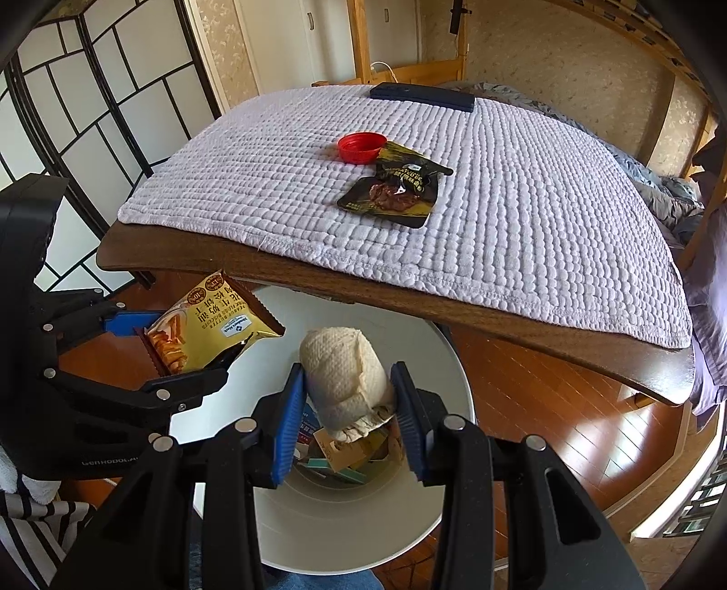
what is distance of the wooden table @ (408, 295) to the camera
A rough figure will do. -> 16cm
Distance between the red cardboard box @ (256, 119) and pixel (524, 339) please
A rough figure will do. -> I don't see the red cardboard box anywhere in the frame.
I'd like the distance from the camera to pixel (111, 313). A rough figure will do. -> 13cm
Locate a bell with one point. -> This image doesn't seem to have a bell in it.
Tell me the distance from the camera to the dark flat case. A rough figure will do. -> 31cm
is the crumpled paper towel wad behind pixel (222, 327) depth-wise
(yes/no) -> no
